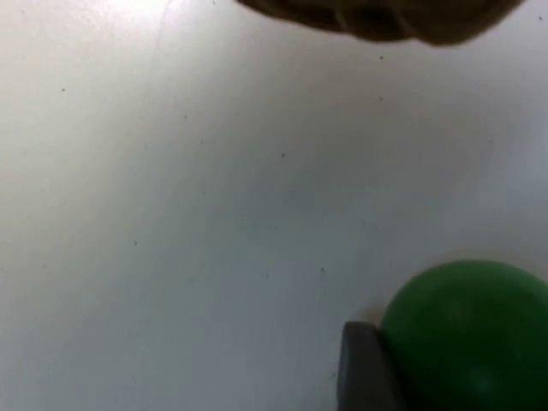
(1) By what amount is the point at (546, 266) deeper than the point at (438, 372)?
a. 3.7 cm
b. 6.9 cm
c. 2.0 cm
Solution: a.
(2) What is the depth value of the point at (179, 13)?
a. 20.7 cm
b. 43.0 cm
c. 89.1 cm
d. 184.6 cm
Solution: a.
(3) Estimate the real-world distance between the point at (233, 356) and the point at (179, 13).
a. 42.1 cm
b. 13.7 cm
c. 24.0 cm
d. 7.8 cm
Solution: b.
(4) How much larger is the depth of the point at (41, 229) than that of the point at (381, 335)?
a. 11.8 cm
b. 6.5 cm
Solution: b.
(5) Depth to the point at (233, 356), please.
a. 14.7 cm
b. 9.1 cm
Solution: a.
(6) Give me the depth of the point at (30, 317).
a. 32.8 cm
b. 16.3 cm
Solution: b.
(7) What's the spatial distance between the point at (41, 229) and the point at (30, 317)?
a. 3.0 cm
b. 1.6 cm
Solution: a.
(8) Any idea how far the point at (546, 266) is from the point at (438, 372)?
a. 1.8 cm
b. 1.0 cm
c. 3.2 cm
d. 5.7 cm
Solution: d.
